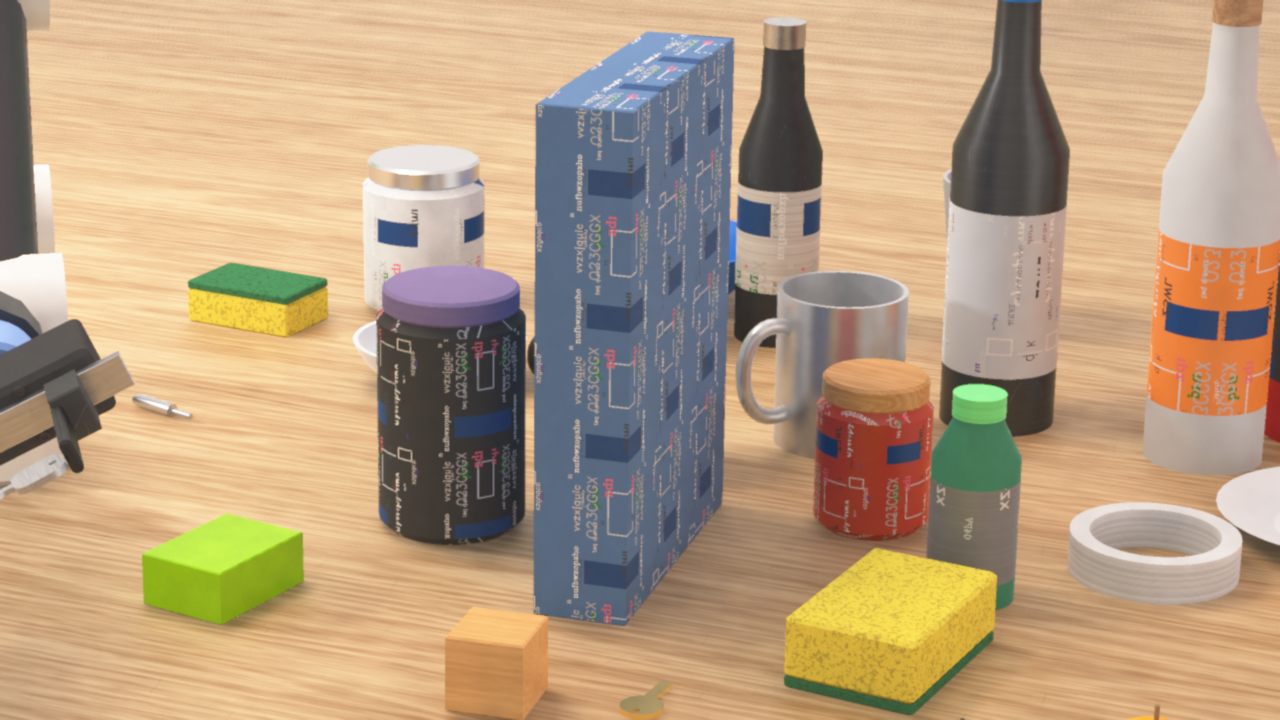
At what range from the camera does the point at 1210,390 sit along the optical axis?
183.1cm

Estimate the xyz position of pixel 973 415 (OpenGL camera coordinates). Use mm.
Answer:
(184, -31, -1607)

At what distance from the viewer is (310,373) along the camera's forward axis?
2.01 meters

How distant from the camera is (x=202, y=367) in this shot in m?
2.02

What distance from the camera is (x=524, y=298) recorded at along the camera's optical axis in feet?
7.19

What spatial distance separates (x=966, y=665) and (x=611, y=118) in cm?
34.9

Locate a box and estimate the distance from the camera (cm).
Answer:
[223,568], 159.5 cm

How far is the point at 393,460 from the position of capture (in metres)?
1.71

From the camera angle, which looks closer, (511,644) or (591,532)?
(511,644)

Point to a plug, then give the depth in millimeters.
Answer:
[159, 406], 1923 millimeters

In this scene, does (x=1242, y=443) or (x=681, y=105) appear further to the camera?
(x=1242, y=443)

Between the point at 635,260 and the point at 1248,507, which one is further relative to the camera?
the point at 1248,507

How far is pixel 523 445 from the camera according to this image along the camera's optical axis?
5.668ft

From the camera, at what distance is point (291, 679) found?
1.53 metres

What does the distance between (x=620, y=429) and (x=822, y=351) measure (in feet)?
0.99

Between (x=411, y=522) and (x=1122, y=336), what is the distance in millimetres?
648

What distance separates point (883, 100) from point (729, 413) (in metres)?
0.95

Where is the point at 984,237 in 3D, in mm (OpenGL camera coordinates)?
(222, 79, -1874)

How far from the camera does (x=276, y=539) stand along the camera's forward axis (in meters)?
1.64
